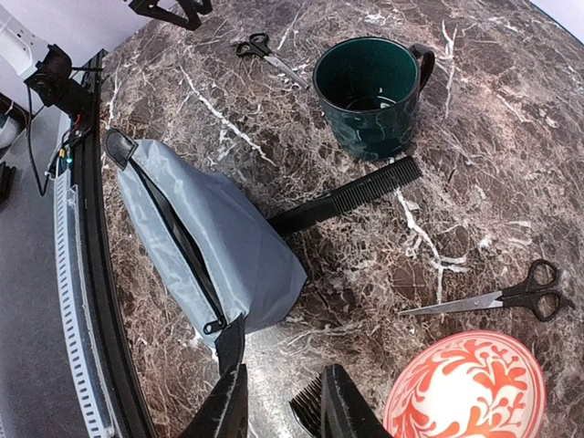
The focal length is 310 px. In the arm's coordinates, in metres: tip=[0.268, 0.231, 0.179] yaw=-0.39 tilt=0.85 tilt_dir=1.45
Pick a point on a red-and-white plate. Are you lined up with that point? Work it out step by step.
Red-and-white plate: pixel (475, 385)
Spot straight below the gripper: (343, 349)
Offset right in the image ≈ 0.108 m
Offset up in the image ≈ -0.039 m
Image right, in the arm's axes = (cos(yaw), sin(yaw)) = (cos(-0.39), sin(-0.39)) = (0.925, -0.380)
Image up, in the arm's axes = (-sin(yaw), cos(yaw)) = (0.380, 0.925)
Move = offset right × image right + offset up × image up = 0.108 × (0.925, -0.380) + (-0.039) × (0.380, 0.925) = (0.085, -0.077) m
Goal = tip + move = (0.268, 0.231) + (0.085, -0.077) = (0.353, 0.154) m
Length of the move = √(0.085² + (-0.077)²) = 0.115 m
Lined up (within 0.02 m)? 0.115 ≥ 0.02, so no
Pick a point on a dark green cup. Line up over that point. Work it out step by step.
Dark green cup: pixel (370, 79)
Spot straight below the gripper: (343, 349)
Offset right in the image ≈ 0.051 m
Offset up in the image ≈ 0.242 m
Image right, in the arm's axes = (cos(yaw), sin(yaw)) = (cos(-0.39), sin(-0.39)) = (0.925, -0.380)
Image up, in the arm's axes = (-sin(yaw), cos(yaw)) = (0.380, 0.925)
Move = offset right × image right + offset up × image up = 0.051 × (0.925, -0.380) + 0.242 × (0.380, 0.925) = (0.139, 0.204) m
Goal = tip + move = (0.268, 0.231) + (0.139, 0.204) = (0.407, 0.435) m
Length of the move = √(0.139² + 0.204²) = 0.247 m
Lined up already (within 0.02 m)? 0.247 ≥ 0.02, so no
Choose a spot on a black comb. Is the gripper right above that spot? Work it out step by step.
Black comb: pixel (402, 172)
Spot straight below the gripper: (343, 349)
Offset right in the image ≈ 0.067 m
Offset up in the image ≈ 0.153 m
Image right, in the arm's axes = (cos(yaw), sin(yaw)) = (cos(-0.39), sin(-0.39)) = (0.925, -0.380)
Image up, in the arm's axes = (-sin(yaw), cos(yaw)) = (0.380, 0.925)
Move = offset right × image right + offset up × image up = 0.067 × (0.925, -0.380) + 0.153 × (0.380, 0.925) = (0.120, 0.116) m
Goal = tip + move = (0.268, 0.231) + (0.120, 0.116) = (0.388, 0.347) m
Length of the move = √(0.120² + 0.116²) = 0.167 m
Lined up (within 0.02 m)? 0.167 ≥ 0.02, so no
